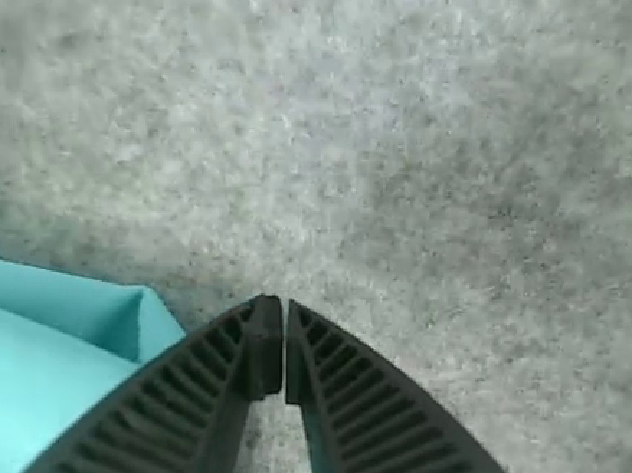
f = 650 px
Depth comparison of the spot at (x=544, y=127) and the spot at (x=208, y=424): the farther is the spot at (x=544, y=127).
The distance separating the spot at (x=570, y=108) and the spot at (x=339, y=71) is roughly 6 cm.
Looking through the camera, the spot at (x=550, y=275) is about 17 cm away.
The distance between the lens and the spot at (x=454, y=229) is 17 cm.
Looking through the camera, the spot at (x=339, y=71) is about 16 cm away.
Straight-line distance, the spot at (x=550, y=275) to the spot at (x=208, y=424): 11 cm.
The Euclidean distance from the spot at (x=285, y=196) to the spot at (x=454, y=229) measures 4 cm.
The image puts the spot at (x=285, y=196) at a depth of 17 cm.
